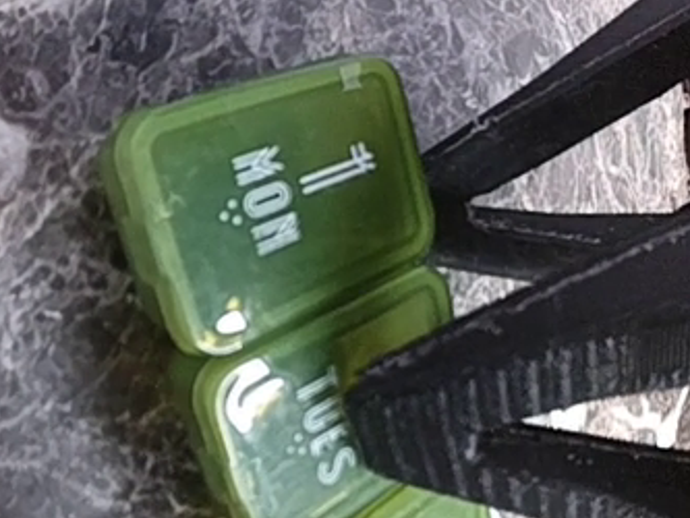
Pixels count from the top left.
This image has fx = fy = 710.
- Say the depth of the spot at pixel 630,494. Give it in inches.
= 3.2
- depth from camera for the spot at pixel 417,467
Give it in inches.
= 3.4
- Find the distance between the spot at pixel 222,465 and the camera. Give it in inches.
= 3.1
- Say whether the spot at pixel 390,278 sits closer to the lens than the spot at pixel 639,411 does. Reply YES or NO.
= YES.
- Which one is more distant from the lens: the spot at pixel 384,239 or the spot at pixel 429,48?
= spot at pixel 429,48
